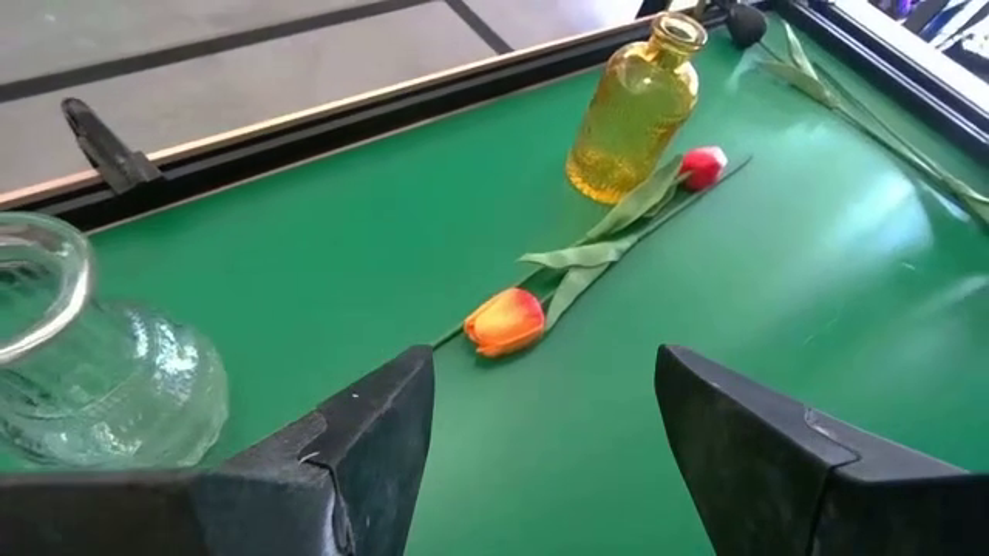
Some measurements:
Which edge of the image, right or left, should be trimmed inward to remove the orange tulip at [506, 322] while keeping the red tulip at [703, 164]?
A: right B: left
B

Scanning the image left to right, which of the red tulip at [703, 164] or the orange tulip at [506, 322] would the arm reach last?
A: the red tulip B: the orange tulip
A

